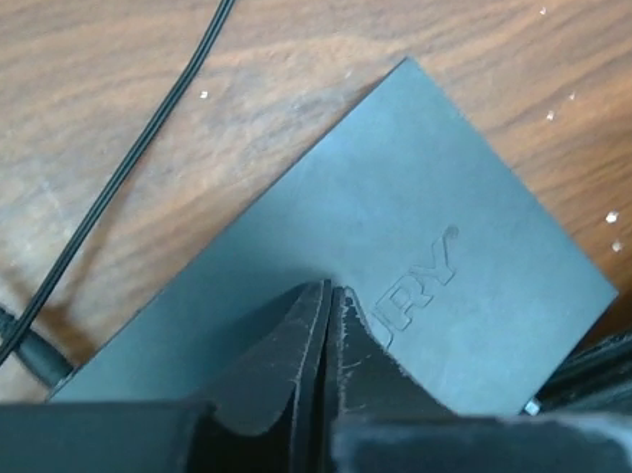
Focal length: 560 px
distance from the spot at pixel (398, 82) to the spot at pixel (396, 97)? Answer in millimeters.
4 mm
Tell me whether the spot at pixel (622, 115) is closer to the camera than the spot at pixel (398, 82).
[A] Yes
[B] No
B
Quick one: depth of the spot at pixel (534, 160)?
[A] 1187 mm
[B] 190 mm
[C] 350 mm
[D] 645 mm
B
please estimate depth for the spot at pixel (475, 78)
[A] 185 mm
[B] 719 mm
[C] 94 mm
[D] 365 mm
A
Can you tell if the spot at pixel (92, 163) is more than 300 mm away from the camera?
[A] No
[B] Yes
A
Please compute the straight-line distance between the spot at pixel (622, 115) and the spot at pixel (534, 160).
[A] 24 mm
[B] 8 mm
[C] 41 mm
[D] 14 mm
C
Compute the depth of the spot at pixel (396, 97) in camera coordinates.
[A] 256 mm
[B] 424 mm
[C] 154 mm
C
